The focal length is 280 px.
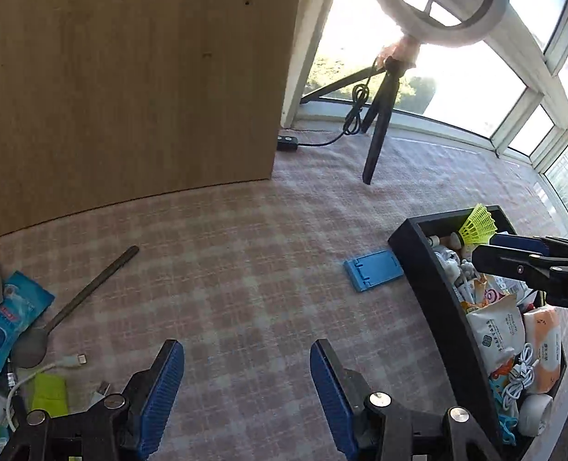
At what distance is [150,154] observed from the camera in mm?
254

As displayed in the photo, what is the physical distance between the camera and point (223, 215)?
30.7cm

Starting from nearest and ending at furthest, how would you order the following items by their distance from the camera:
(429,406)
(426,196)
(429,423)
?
(429,423), (429,406), (426,196)

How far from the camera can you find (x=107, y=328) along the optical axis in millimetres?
202

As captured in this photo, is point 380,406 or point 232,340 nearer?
point 380,406

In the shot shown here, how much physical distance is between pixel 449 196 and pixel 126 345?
0.536m

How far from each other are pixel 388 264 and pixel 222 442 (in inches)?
10.23

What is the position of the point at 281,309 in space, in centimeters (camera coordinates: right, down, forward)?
(-0.2, 7.4, 26.2)

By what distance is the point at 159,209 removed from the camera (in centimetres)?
28.9

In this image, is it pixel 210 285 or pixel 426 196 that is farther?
pixel 426 196

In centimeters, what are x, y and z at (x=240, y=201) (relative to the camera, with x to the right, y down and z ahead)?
(-5.0, -3.5, 32.5)

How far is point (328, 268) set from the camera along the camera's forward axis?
30.4 centimetres

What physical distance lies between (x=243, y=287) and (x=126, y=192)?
164 mm

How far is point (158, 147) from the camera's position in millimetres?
253

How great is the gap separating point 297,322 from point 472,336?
20.1cm

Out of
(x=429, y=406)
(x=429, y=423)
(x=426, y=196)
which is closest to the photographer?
(x=429, y=423)

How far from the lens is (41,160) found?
20.5 cm

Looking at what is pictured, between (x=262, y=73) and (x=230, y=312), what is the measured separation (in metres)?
0.223

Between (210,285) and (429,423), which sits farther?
(210,285)

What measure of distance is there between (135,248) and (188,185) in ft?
0.294

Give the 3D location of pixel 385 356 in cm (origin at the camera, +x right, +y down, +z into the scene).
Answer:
(11.0, 12.6, 26.1)

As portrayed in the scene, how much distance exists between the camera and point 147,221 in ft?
0.904

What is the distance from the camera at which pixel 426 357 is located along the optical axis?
27.0cm
